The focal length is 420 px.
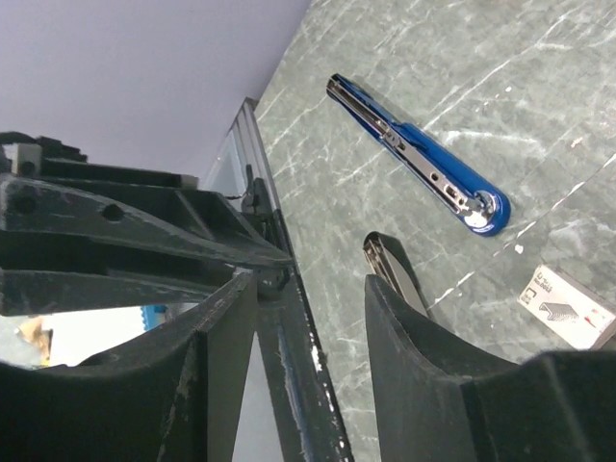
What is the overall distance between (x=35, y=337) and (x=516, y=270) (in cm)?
297.6

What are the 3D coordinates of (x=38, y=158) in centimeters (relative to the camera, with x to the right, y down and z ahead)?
(-12.3, -3.3, 19.4)

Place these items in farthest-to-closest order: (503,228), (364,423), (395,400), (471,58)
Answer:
1. (364,423)
2. (471,58)
3. (503,228)
4. (395,400)

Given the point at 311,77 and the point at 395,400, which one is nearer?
the point at 395,400

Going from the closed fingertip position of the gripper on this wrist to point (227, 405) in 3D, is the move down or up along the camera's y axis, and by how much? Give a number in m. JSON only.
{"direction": "down", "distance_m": 0.026}

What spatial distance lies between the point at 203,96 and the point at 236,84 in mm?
64

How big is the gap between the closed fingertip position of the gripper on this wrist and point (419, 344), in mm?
71

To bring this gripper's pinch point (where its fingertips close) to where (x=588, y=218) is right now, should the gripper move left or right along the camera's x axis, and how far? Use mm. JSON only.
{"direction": "right", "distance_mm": 181}

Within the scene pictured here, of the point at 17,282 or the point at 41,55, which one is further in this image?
the point at 41,55

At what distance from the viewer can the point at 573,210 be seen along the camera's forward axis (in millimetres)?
269

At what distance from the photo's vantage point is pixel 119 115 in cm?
75.1

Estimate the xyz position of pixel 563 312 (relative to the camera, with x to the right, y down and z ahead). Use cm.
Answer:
(15.7, 5.0, 24.9)

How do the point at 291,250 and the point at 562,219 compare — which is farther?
the point at 291,250

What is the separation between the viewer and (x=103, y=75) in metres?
0.69

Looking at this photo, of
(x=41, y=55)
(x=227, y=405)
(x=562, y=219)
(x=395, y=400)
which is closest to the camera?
(x=395, y=400)

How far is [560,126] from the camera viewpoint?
284 millimetres

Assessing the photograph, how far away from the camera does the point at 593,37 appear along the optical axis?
0.27 metres

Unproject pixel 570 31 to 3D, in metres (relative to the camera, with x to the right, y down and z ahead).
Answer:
(0.188, -0.143, 0.287)

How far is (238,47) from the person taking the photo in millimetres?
708

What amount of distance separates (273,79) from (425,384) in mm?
711

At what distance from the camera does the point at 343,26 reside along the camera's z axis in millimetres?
544

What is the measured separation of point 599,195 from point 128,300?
0.28 m

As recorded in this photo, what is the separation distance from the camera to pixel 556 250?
0.28m

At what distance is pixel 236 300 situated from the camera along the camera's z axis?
0.377ft

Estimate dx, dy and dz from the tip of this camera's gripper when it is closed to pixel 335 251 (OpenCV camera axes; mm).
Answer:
(32, 6, 339)

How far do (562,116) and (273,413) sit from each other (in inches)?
18.26

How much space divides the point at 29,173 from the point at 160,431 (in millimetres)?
173
